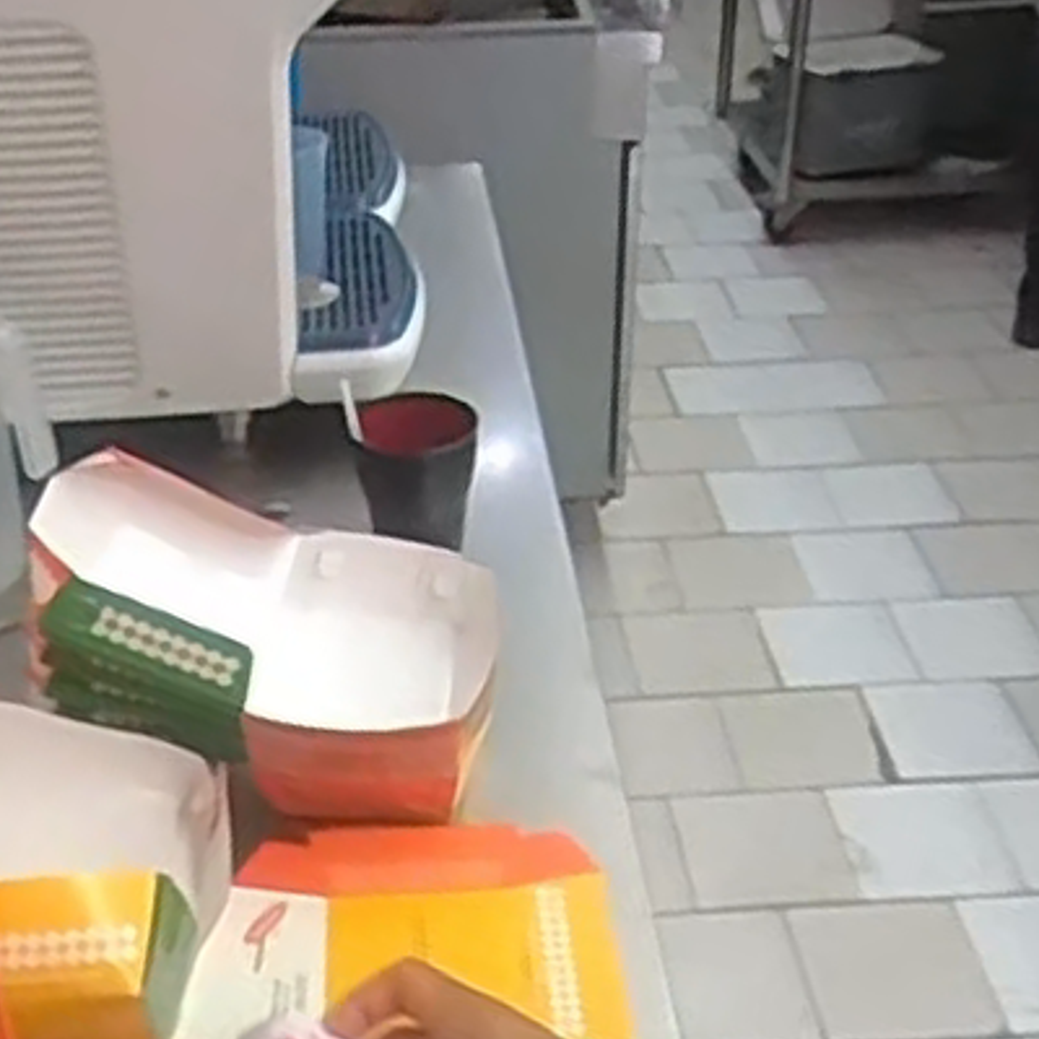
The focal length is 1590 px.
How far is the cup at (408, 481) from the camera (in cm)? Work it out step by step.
Edges: (417, 391), (417, 543)
True size ≈ 9.7 cm
Size in the image = 543 - 391 = 152 px
Depth = focal length * true size / size in the image = 1590 * 9.7 / 152 = 101.5 cm
